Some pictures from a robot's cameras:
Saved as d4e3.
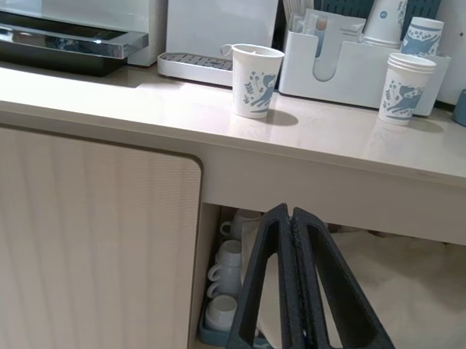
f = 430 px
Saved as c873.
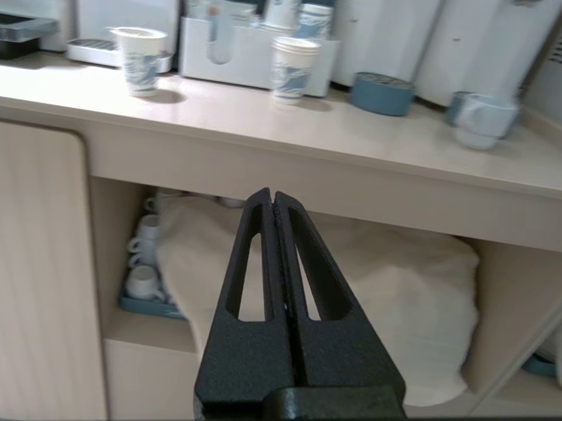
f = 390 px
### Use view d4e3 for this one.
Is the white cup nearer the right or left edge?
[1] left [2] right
[2] right

